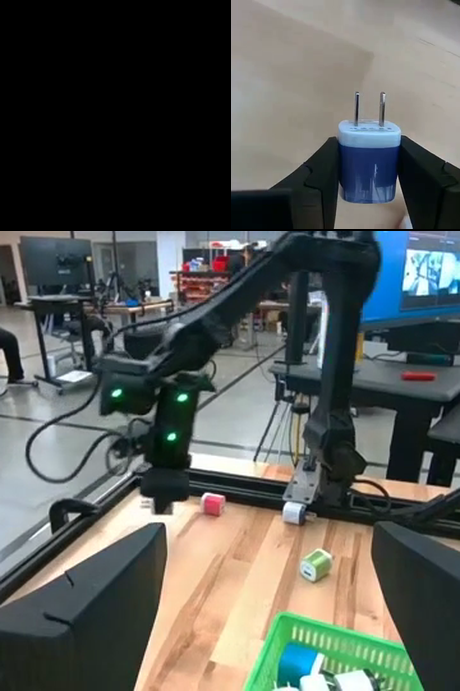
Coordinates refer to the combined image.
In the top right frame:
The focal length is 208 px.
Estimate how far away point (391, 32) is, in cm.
13.6
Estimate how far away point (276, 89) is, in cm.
13.5
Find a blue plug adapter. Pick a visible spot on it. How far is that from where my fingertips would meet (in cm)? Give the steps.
Where the fingertips would meet: pixel (372, 148), depth ~ 10.9 cm
Blue plug adapter: pixel (368, 159), depth ~ 9.0 cm
Ahead = object depth - fingertip depth = 9.0 - 10.9 = -1.9 cm
Right of the fingertips ~ -0.4 cm
Down from the fingertips ~ 0.2 cm
Distance = sqrt(ahead**2 + right**2 + down**2) = sqrt((-1.9)**2 + (-0.4)**2 + 0.2**2) = 2.0 cm
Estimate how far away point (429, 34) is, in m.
0.138
